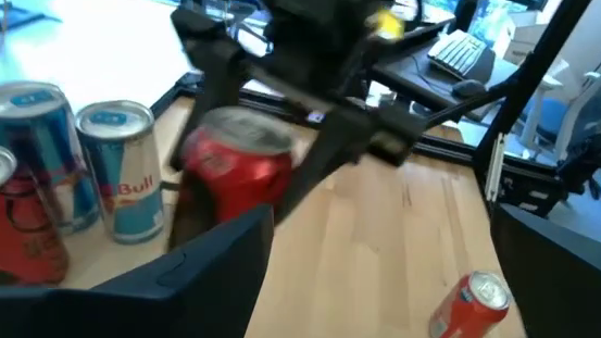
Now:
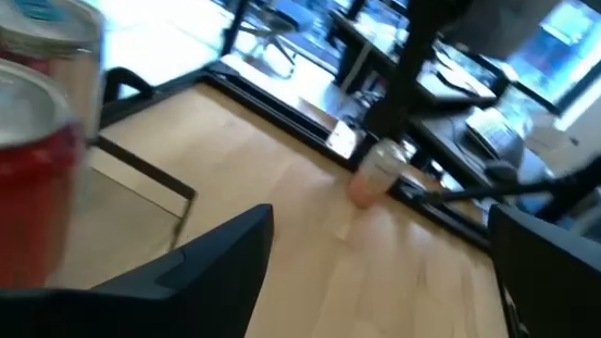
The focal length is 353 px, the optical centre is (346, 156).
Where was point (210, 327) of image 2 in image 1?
on the gripper
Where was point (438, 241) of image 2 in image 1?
[418, 166]
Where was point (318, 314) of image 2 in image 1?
[322, 249]
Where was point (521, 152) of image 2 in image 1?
[490, 64]
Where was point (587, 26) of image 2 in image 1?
out of view
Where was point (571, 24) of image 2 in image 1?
out of view
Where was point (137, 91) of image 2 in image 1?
hidden
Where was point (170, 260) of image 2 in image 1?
on the gripper
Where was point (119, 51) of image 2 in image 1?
[103, 85]
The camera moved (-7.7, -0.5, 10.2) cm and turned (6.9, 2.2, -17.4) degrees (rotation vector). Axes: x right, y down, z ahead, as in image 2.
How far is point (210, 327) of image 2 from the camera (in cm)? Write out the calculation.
In image 1: it moves with the camera, so can't triangulate
Estimated depth ≈ 7.0 cm
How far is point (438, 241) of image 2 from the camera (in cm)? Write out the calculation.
In image 1: (418, 166)
Lens distortion: small
With the camera's turn undone = (418, 166) rotated by (-6.9, -2.2, 17.4) degrees = (392, 227)
Shift in x = 392 - 438 = -46 px
Pixels from centre = 392 - 346 = 46 px
Depth = (focal length · move right - pixels from centre · move ahead) / shift = (353 · (-7.7) - 46 · 10.2) / (-46) = (-2718.1 - 469.2) / (-46) = -3187.3 / (-46) = 69.3 cm
